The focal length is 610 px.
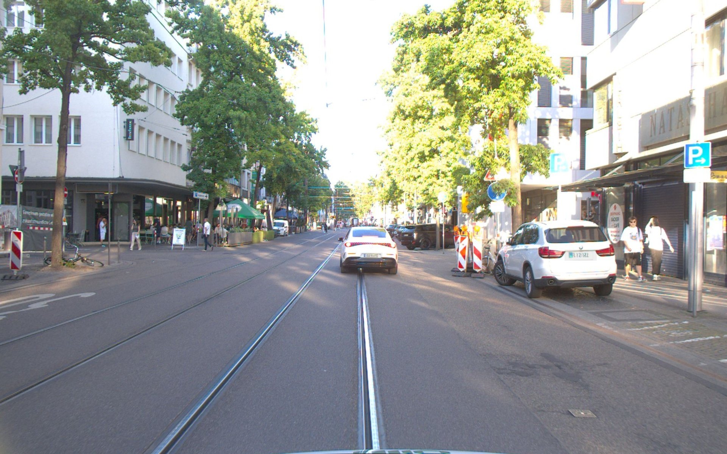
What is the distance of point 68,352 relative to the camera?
7301mm

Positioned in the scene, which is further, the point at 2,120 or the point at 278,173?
the point at 278,173

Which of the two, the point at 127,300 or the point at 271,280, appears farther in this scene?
the point at 271,280

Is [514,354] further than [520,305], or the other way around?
[520,305]

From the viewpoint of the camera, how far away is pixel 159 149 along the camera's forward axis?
141 feet

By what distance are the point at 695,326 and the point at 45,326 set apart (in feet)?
33.2

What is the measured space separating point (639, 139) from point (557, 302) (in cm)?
900

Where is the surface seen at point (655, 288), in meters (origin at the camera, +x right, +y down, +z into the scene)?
(7.06, 1.55, 15.09)

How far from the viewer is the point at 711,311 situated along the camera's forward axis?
11.2 meters

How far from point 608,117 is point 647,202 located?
3869mm

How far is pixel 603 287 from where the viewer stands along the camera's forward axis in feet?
46.5

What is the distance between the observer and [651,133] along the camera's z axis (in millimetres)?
18610

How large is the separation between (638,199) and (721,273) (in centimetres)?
514

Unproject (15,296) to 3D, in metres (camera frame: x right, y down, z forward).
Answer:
(-7.55, 1.50, 13.04)

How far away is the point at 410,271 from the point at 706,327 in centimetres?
1169

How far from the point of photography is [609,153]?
2197 cm

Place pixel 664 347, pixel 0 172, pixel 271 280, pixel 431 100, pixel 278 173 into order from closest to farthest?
pixel 664 347
pixel 271 280
pixel 0 172
pixel 431 100
pixel 278 173

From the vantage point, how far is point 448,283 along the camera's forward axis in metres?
16.9

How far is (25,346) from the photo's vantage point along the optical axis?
7.65 m

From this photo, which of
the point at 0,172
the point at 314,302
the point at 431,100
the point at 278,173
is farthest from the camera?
the point at 278,173

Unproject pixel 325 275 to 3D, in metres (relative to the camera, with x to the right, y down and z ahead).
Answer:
(-1.31, 1.51, 18.31)

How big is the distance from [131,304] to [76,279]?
22.0 ft

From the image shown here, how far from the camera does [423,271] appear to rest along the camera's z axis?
834 inches
